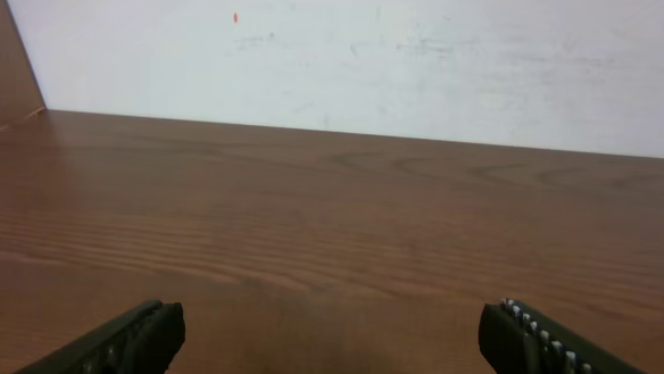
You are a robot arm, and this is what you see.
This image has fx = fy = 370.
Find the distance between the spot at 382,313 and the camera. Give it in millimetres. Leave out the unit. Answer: 298
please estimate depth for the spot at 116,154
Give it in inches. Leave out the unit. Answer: 19.9
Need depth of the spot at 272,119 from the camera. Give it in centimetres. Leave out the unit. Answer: 60.0
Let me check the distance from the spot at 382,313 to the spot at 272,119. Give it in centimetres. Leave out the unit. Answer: 39.4
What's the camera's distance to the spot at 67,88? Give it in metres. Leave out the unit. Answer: 0.600
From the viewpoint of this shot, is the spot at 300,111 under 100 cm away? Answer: yes
